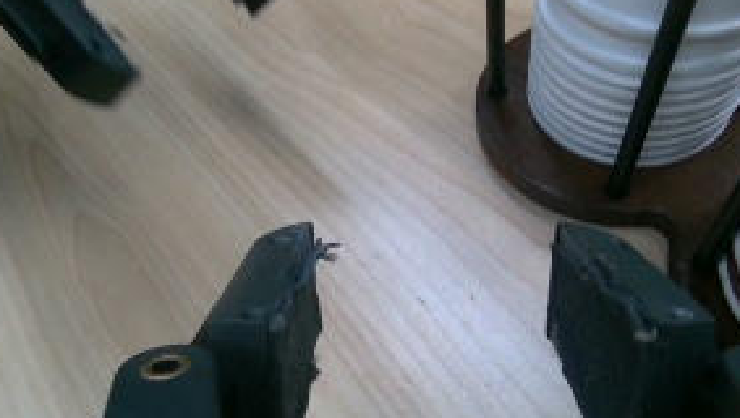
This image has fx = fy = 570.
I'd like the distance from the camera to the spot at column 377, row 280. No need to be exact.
21 cm
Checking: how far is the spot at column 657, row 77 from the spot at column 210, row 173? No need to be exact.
18 cm
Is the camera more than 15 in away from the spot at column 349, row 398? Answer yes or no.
No
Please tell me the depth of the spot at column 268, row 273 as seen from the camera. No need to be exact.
8 cm
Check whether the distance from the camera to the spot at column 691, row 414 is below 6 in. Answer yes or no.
Yes
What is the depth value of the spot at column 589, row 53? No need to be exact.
18 cm
